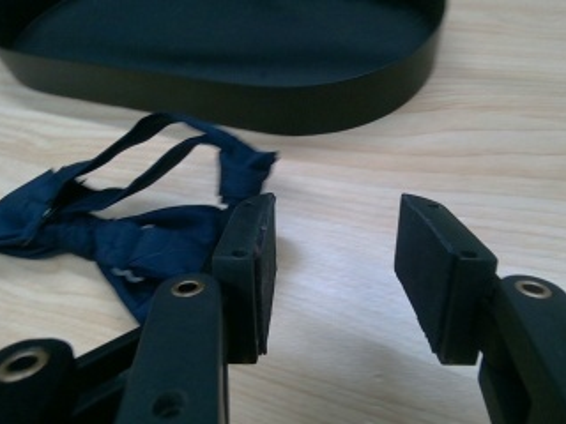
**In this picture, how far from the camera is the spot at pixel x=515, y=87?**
About 193 mm

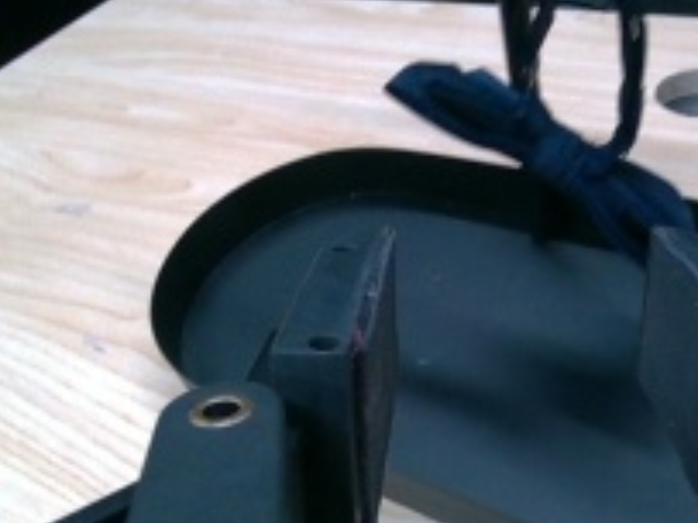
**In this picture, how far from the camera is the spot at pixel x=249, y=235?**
About 395 mm

